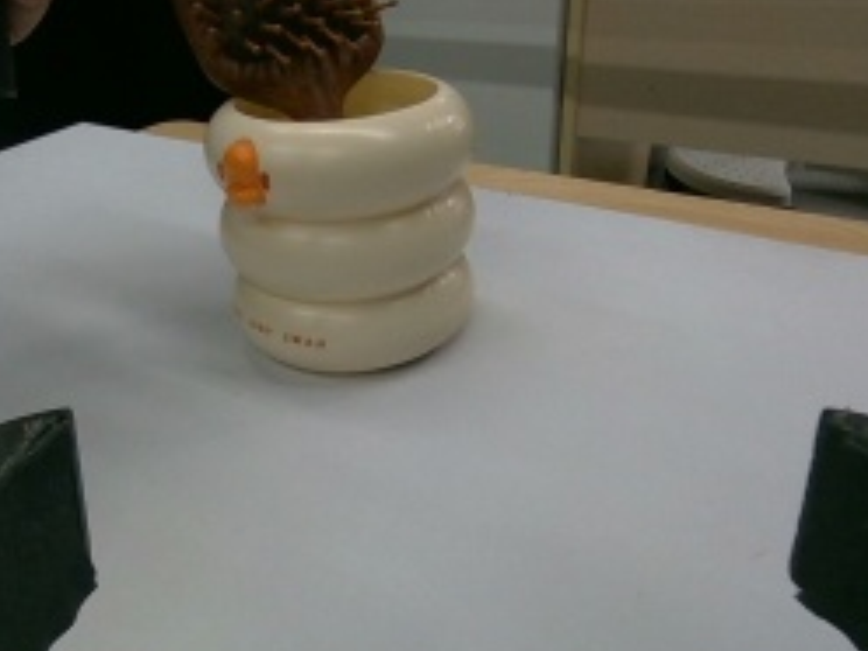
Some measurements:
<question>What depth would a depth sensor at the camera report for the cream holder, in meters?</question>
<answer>0.26</answer>
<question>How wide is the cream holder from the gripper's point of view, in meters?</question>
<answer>0.10</answer>
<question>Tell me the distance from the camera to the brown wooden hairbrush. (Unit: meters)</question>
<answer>0.28</answer>
